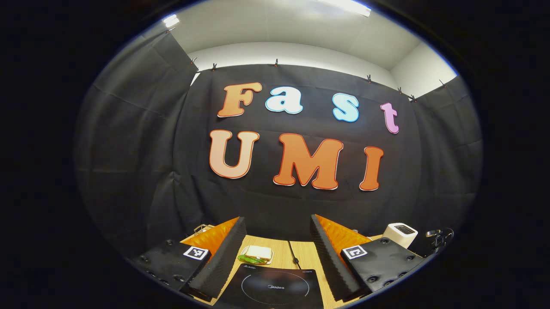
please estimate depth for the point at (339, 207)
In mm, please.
From the viewpoint of this photo, the point at (339, 207) is 656mm away.
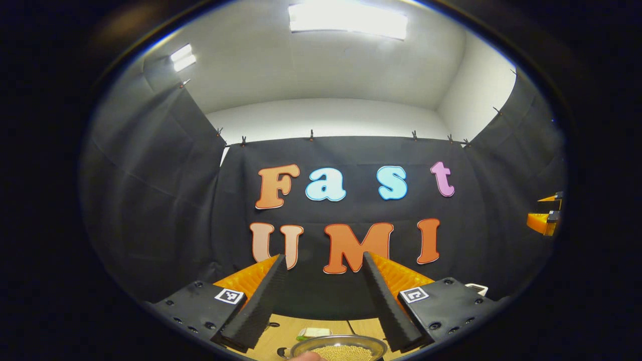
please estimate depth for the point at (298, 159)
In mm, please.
From the viewpoint of this photo, the point at (298, 159) is 1049mm away.
